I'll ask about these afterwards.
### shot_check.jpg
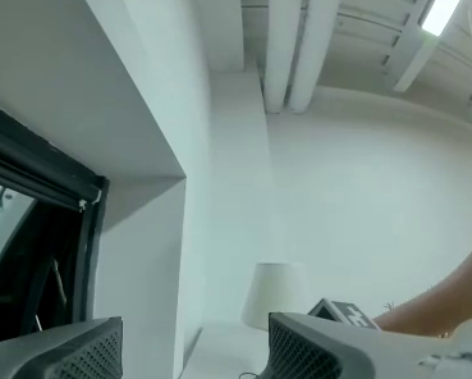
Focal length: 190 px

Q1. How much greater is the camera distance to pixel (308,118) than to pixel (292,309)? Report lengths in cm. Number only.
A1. 120.6

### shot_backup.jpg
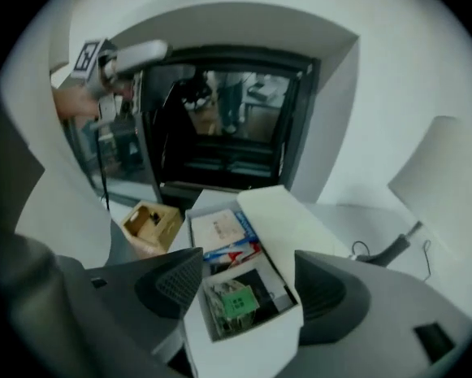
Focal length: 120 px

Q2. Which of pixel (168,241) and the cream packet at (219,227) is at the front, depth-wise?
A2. cream packet at (219,227)

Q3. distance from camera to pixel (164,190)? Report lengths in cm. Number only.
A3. 87.6

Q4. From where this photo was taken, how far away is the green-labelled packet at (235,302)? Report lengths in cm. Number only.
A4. 14.5

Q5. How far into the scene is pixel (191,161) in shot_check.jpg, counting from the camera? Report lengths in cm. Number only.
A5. 63.2

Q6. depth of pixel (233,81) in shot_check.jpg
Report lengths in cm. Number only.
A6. 150.7

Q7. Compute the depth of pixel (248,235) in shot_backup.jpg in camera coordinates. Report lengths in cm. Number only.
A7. 23.2

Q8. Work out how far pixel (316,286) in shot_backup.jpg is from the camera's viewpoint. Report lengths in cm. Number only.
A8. 5.1

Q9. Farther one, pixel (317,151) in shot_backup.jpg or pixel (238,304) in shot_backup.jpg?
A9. pixel (317,151) in shot_backup.jpg

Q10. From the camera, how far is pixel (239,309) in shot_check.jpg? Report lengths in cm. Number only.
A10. 94.6

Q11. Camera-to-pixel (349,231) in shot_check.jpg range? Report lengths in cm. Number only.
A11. 127.0

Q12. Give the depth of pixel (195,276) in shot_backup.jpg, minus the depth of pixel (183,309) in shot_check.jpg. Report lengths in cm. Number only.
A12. -39.8

